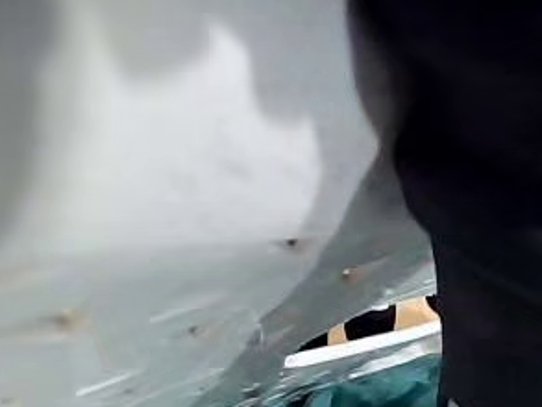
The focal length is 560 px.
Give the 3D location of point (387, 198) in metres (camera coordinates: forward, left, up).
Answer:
(0.075, -0.015, 0.001)

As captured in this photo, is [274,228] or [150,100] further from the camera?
[274,228]

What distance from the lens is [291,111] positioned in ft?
0.177

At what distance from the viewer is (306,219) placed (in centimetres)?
7.3

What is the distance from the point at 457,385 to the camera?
0.068m

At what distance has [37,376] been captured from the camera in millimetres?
88

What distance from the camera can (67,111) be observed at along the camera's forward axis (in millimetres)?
46

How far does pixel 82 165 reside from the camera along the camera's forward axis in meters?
0.051

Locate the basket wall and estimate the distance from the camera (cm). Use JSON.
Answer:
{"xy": [73, 208], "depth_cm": 5.6}

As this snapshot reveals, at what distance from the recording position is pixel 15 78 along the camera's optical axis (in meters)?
0.043

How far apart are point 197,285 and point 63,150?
1.31 inches

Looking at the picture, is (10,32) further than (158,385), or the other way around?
(158,385)

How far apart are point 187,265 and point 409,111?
0.032 meters

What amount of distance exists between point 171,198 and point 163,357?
0.051 meters

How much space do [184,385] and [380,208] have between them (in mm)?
68

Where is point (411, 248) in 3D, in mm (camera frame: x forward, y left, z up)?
(94, -24, -7)

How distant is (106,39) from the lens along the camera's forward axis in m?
0.043

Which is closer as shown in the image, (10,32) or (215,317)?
(10,32)
